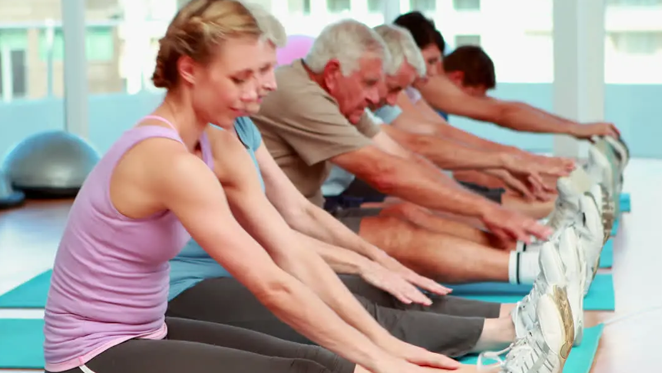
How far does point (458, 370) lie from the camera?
2002 millimetres

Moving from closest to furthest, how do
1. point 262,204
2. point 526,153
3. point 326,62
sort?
1. point 262,204
2. point 326,62
3. point 526,153

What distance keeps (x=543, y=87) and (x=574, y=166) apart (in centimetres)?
524

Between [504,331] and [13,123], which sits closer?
[504,331]

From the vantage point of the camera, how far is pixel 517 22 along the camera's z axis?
9.42 m

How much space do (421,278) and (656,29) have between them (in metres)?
6.63

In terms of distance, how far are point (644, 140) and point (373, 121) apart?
491cm

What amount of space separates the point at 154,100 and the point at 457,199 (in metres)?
6.58

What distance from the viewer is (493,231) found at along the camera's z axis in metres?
3.32

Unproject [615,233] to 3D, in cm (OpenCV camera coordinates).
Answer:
(127, 21, 473)

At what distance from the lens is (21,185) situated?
610cm

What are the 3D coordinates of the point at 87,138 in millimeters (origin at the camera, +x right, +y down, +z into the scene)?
(-1646, -323, 7171)

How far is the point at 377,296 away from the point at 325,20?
7281mm

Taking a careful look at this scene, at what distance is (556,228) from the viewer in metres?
3.49

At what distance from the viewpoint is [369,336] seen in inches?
81.6

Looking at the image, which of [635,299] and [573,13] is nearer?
[635,299]

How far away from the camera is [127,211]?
1.88 m

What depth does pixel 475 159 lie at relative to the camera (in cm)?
405

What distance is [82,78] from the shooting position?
6.85m

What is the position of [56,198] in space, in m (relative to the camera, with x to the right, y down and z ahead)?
(-1.61, 0.07, 6.21)

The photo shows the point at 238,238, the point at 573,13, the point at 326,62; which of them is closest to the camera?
the point at 238,238

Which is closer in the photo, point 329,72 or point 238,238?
point 238,238

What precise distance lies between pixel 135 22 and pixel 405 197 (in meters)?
6.53
